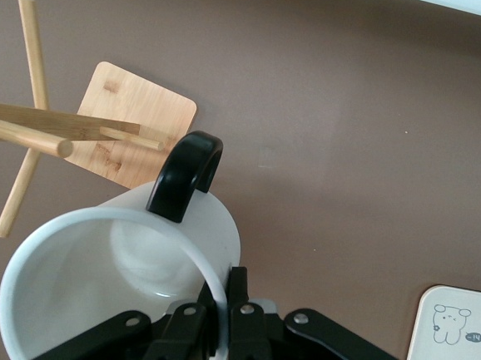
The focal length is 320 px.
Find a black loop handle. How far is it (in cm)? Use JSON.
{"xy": [190, 165], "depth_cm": 14.2}
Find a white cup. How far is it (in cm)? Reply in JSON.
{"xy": [96, 263], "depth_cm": 19.0}
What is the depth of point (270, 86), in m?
0.48
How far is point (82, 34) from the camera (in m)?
0.48
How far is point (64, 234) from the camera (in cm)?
14.9
